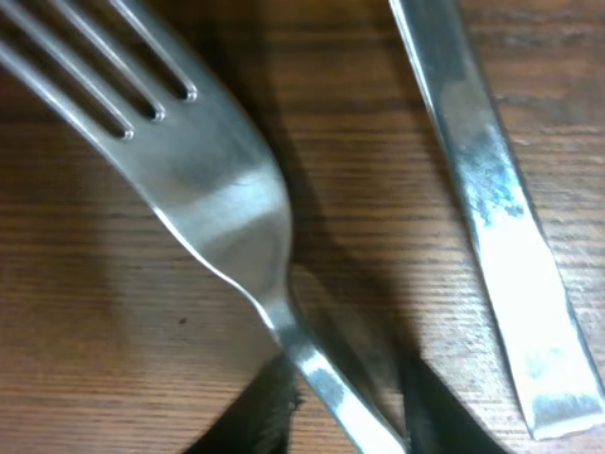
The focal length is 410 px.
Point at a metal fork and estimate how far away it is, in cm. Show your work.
Pixel: (192, 158)
Edge pixels: (170, 230), (263, 141)
Span in the image = √((263 − 170)² + (230 − 141)²) = 129 px
True span ≈ 2.4 cm
Depth = focal length × true span / span in the image = 410 × 2.4 / 129 = 7.6 cm
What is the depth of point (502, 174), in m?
0.076
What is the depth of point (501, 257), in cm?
8.2
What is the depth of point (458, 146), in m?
0.074
